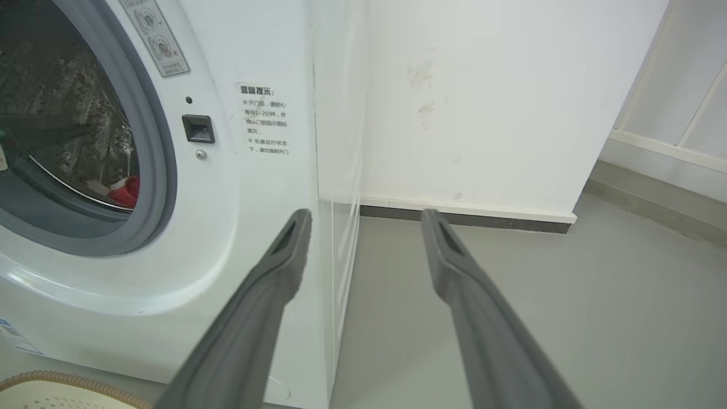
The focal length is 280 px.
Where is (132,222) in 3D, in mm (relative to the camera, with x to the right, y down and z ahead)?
(-237, 21, 284)

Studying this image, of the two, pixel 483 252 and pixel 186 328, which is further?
pixel 483 252

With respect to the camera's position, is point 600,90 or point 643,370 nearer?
point 643,370

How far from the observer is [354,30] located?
34.6 centimetres

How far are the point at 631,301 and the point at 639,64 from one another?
0.58 metres

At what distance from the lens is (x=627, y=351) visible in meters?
0.57

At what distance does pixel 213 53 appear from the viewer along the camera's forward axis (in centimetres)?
17.4

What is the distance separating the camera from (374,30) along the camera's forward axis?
67.4 cm

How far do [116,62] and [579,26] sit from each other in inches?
33.47

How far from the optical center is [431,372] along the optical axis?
1.747 ft

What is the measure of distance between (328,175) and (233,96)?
3.94 inches

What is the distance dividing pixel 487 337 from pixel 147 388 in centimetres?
64.8

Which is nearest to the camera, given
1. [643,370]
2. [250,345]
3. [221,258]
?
[250,345]

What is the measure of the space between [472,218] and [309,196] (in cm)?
78.8

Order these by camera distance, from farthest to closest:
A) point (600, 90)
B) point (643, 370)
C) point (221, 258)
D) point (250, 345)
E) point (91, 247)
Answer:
1. point (600, 90)
2. point (643, 370)
3. point (91, 247)
4. point (221, 258)
5. point (250, 345)

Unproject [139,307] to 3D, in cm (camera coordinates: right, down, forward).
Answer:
(-28.4, 13.5, 34.9)

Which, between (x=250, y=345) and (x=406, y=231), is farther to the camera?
(x=406, y=231)

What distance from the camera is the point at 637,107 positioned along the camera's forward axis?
1077mm

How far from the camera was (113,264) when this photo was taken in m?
0.33

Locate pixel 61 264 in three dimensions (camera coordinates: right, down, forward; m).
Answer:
(-0.390, 0.082, 0.346)

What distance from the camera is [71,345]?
0.43 meters

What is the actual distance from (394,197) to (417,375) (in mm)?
515

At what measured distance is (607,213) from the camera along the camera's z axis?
1.01 meters
